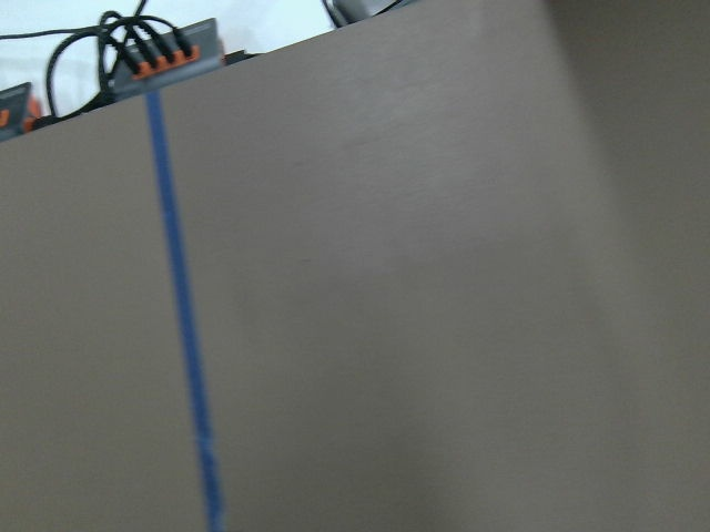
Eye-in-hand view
[request] How much is the distance from the surface at [687, 489] to the surface at [641, 116]?
[reply] Close to 195 mm.
[request] What's the camera's distance to the surface at [421, 276]?
[reply] 286 mm or so.
[request] Next, the distance between the surface at [421, 276] and the surface at [285, 55].
[reply] My estimate is 163 mm.
[request] how far behind the surface at [687, 489], depth-wise, is the surface at [77, 192]?
[reply] My estimate is 77 mm.
